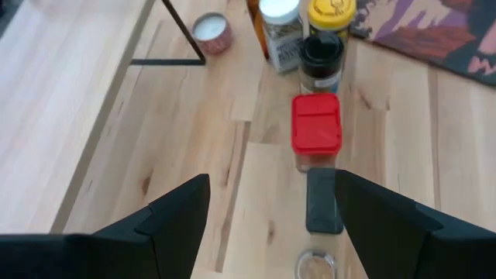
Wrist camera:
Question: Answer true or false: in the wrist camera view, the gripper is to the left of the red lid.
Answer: True

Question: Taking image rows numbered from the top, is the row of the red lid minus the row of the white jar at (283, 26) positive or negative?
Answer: Positive

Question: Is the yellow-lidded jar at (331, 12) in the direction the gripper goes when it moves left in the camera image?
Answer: No

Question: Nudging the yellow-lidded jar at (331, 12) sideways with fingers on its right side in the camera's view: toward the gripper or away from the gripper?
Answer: Toward the gripper

